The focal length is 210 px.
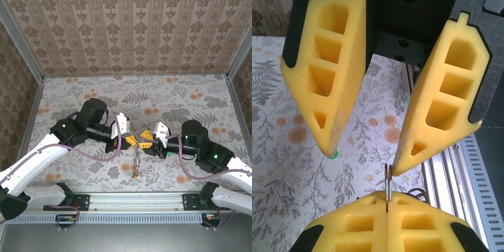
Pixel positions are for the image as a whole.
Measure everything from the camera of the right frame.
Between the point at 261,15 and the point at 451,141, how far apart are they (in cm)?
76.1

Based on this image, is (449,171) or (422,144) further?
(449,171)

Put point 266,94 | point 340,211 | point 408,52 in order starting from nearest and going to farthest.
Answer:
point 340,211 < point 408,52 < point 266,94

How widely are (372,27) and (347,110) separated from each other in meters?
0.047

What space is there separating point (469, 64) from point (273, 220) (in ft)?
1.261

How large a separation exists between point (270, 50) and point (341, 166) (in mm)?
415

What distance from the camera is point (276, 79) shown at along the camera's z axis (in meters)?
0.521

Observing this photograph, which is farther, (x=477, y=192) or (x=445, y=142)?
(x=477, y=192)

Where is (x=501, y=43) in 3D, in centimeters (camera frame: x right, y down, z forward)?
(4.5, -3.1, 7.4)

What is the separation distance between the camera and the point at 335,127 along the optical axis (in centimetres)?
8.2

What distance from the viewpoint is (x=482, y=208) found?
0.367 meters

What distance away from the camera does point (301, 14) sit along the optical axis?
0.076 metres

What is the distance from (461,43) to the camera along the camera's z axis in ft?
0.247

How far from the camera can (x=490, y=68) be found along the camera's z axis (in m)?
0.074

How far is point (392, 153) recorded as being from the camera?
16.60 inches

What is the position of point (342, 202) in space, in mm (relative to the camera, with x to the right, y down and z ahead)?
(-64, 137, 363)

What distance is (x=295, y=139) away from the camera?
42.8 cm
